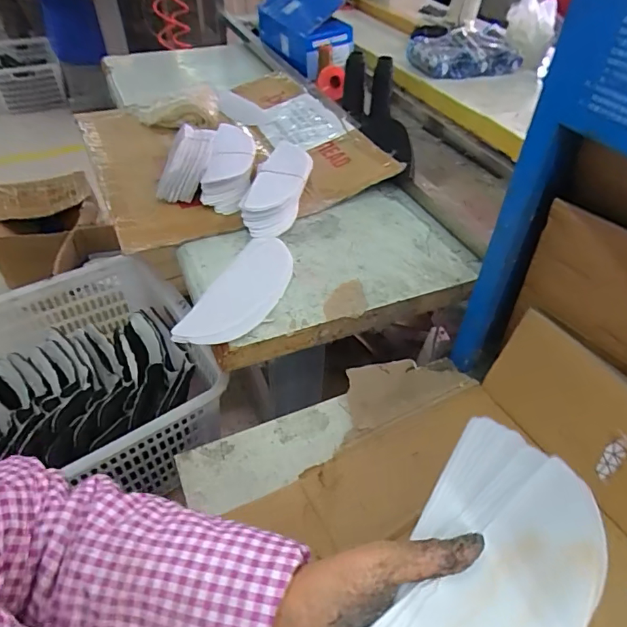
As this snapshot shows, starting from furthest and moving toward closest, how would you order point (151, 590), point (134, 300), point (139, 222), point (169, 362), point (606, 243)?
point (134, 300), point (169, 362), point (139, 222), point (606, 243), point (151, 590)

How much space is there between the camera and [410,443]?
547 mm

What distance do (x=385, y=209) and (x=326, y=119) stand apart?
28.4 centimetres

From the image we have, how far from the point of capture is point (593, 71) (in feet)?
1.21

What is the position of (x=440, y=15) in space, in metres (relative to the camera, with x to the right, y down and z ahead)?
(0.372, -0.870, 1.428)

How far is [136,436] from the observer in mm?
665

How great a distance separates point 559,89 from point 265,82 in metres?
0.89

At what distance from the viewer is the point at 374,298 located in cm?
65.0

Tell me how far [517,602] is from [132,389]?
663 mm

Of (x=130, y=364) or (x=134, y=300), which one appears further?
(x=134, y=300)

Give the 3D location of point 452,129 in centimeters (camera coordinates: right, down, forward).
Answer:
(28.1, -37.3, 98.6)

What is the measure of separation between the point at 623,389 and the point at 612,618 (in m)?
0.20

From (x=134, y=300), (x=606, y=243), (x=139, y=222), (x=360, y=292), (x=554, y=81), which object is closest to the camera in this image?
(x=554, y=81)

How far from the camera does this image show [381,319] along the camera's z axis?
0.66m

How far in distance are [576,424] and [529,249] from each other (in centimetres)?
19.0

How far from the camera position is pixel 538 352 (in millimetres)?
530

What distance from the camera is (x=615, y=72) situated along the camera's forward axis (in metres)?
0.35

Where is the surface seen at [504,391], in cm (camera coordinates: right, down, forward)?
(22.7, 9.2, 57.5)

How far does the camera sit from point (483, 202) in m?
0.85

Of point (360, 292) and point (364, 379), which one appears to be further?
point (360, 292)

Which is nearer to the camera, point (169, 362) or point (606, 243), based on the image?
point (606, 243)

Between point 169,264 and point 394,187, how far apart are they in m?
0.63

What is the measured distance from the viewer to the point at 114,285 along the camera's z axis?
958 mm
